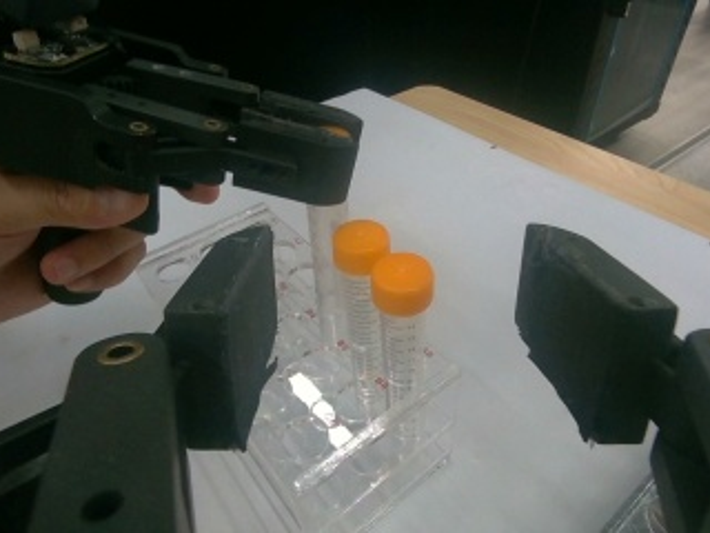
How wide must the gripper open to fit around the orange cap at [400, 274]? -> 0.8 in.
